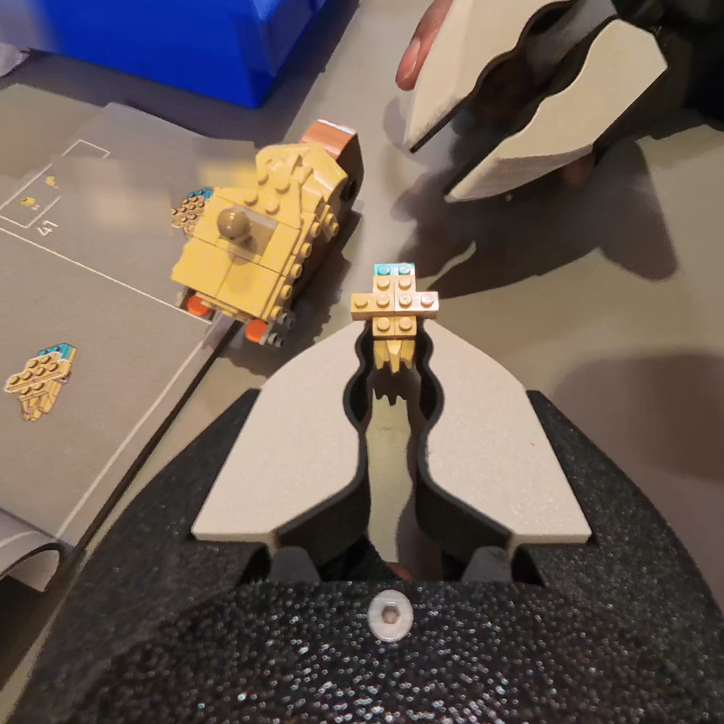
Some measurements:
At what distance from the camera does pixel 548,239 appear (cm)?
19.6
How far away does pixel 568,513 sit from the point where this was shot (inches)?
2.5
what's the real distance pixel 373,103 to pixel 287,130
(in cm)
5.7
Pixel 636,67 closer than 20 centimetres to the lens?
Yes.
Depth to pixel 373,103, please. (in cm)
22.9
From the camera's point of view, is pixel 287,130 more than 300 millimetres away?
No.
